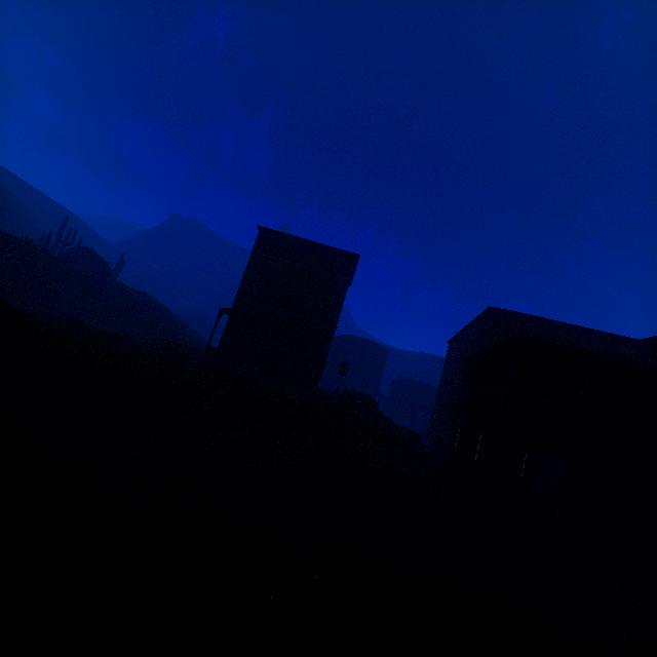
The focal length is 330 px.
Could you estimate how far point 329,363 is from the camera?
186 feet

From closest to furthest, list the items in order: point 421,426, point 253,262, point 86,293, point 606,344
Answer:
1. point 606,344
2. point 253,262
3. point 86,293
4. point 421,426

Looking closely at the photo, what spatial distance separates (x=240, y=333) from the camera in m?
25.0

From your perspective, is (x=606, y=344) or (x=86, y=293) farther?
(x=86, y=293)

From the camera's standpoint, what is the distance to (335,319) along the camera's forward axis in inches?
997

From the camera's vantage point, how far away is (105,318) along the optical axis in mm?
31812

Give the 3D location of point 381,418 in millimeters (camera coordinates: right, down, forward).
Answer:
(3958, 6725, 24594)

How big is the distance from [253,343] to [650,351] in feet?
85.0

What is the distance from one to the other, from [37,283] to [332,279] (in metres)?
23.9

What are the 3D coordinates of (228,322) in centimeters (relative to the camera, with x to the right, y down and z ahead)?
(-766, -43, 2512)

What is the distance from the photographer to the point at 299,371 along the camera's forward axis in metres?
24.7

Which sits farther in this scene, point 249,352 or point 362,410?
point 249,352

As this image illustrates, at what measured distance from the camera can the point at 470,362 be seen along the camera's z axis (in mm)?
19875

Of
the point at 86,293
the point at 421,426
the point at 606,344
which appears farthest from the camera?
the point at 421,426

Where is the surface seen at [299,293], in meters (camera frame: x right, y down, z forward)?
(-2.28, -2.76, 25.61)

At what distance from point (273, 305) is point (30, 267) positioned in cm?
2047

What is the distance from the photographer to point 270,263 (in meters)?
26.0

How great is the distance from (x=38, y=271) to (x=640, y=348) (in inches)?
1744

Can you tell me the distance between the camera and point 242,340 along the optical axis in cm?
2495

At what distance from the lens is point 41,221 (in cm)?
7625

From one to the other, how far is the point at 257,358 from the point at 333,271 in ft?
29.4

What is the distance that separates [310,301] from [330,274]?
2645 millimetres

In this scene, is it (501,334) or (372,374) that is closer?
(501,334)
